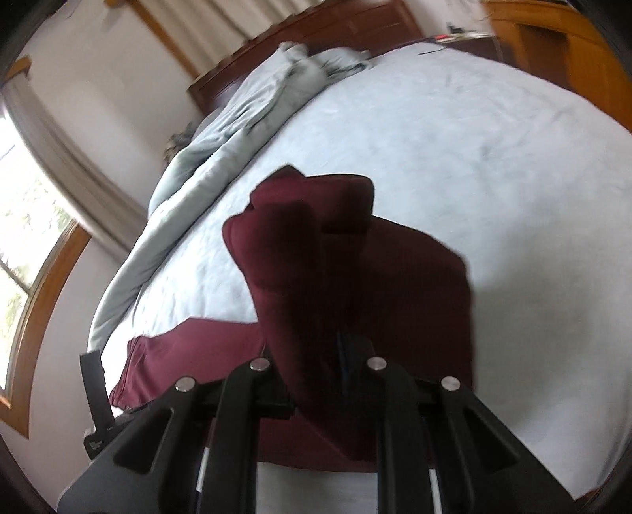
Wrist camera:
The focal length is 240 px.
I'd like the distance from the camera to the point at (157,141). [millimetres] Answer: Around 1641 mm.
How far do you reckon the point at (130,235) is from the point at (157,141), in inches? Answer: Approximately 40.0 in.
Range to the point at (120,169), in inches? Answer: 48.8 in or so.
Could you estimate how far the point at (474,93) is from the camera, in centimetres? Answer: The depth is 38.0 cm.
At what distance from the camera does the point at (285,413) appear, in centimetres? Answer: Depth: 6.6 cm.
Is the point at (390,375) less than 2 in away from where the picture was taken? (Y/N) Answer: N
